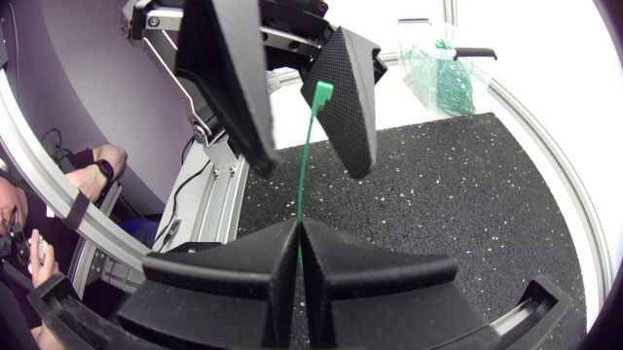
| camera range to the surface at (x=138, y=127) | 116.7 cm. |
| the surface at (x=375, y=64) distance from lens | 13.8 cm. |
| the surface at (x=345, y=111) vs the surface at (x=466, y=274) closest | The surface at (x=345, y=111). |
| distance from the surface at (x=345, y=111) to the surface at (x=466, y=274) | 28.0 cm. |
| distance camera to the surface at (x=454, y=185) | 29.8 cm. |
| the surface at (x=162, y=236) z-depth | 38.5 cm. |
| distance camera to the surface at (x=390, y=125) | 44.8 cm. |
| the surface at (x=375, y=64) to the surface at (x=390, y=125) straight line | 34.0 cm. |
